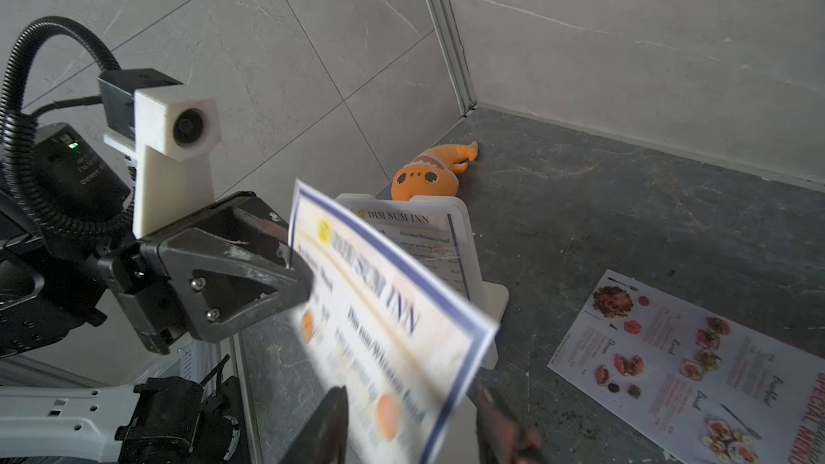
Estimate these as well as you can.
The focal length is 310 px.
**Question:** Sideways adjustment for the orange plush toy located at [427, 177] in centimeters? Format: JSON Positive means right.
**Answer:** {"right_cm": 1.5}

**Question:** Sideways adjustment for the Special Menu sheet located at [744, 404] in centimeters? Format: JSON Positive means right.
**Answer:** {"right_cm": 28.7}

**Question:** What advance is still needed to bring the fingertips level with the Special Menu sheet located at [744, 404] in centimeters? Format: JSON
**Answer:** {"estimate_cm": 11.9}

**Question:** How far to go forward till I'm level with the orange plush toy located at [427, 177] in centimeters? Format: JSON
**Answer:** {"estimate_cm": 43.9}

